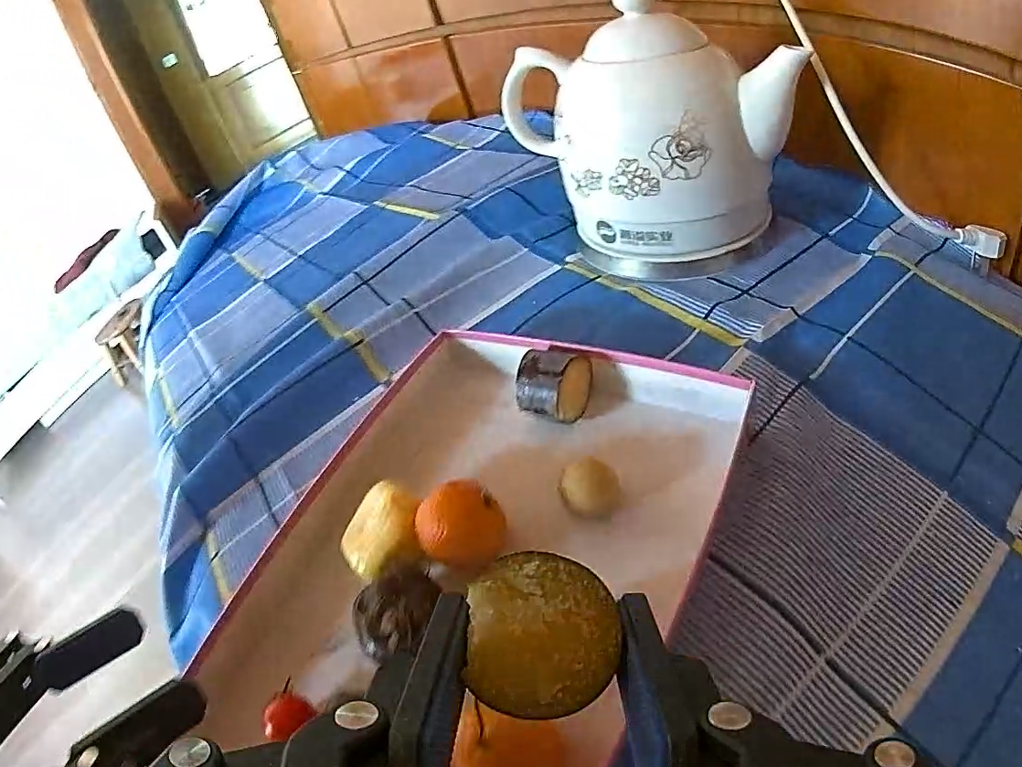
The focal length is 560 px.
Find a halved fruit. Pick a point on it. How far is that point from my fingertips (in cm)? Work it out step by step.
Where the fingertips would meet: pixel (546, 612), depth ≈ 12.9 cm
Halved fruit: pixel (545, 636), depth ≈ 9.9 cm
Ahead = object depth - fingertip depth = 9.9 - 12.9 = -3.0 cm
Right of the fingertips ≈ 0.0 cm
Down from the fingertips ≈ -0.4 cm
Distance = √(ahead² + right² + down²) = √((-3.0)² + 0.0² + (-0.4)²) = 3.0 cm
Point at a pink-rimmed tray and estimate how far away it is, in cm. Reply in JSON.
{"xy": [657, 491], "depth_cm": 25.4}
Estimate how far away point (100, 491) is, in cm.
136.0
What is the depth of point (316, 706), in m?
0.22
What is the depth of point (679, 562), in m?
0.23
